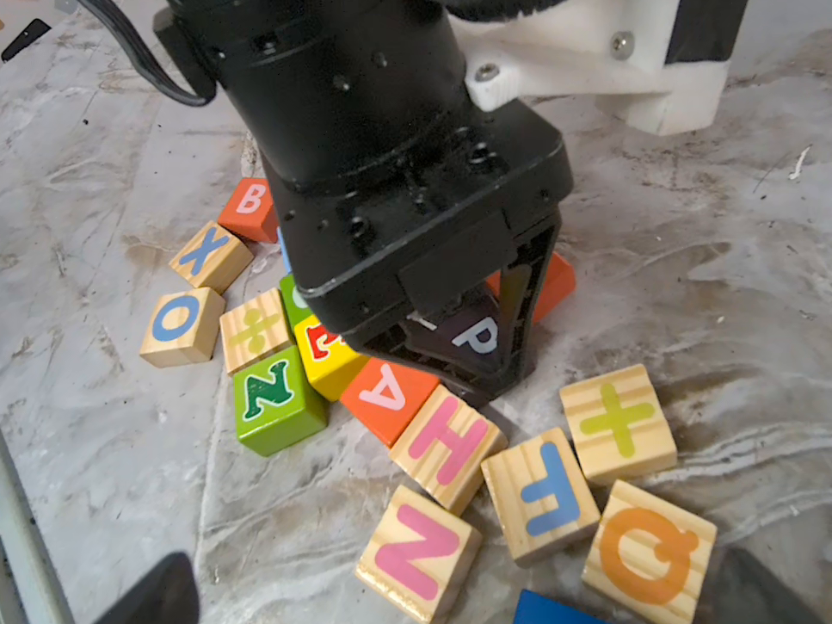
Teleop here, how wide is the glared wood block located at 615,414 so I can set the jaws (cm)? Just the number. 3.0
